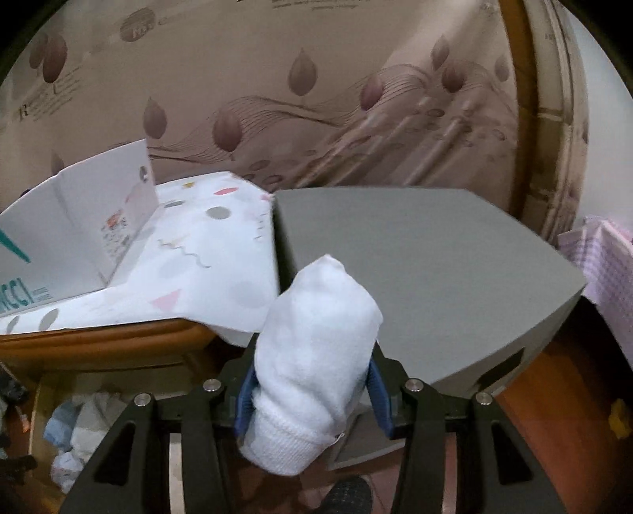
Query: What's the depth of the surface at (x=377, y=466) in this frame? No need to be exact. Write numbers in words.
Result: three hundred eighty-nine millimetres
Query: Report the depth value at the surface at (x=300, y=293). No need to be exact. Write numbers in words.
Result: ninety-five millimetres
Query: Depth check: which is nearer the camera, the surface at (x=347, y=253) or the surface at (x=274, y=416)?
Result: the surface at (x=274, y=416)
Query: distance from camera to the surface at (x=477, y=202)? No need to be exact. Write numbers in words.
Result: four hundred twenty-seven millimetres
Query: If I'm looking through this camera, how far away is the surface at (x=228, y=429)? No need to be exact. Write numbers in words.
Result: sixty-one millimetres
